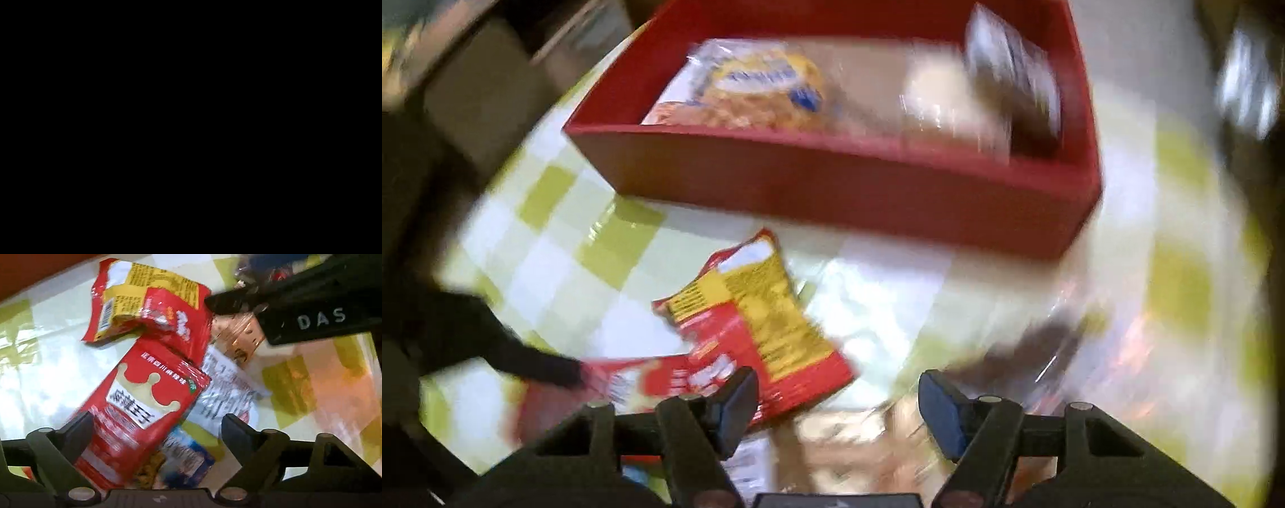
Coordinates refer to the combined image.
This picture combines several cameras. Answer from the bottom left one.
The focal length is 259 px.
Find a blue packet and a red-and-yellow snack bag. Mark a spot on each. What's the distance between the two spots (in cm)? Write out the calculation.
Blue packet: at (184, 459), depth ≈ 17.0 cm
Red-and-yellow snack bag: at (149, 301), depth ≈ 17.1 cm
Difference across the image ≈ 11.2 cm
Depth difference = 17.1 - 17.0 = 0.1 cm
Straight-line distance = √(difference across the image² + depth difference²) = √(11.2² + 0.1²) = 11.2 cm
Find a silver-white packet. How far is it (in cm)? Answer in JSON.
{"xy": [225, 395], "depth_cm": 18.6}
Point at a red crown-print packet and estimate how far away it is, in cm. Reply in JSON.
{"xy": [149, 397], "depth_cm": 16.1}
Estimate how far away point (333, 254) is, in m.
0.136
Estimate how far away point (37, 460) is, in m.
0.075
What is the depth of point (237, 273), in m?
0.223
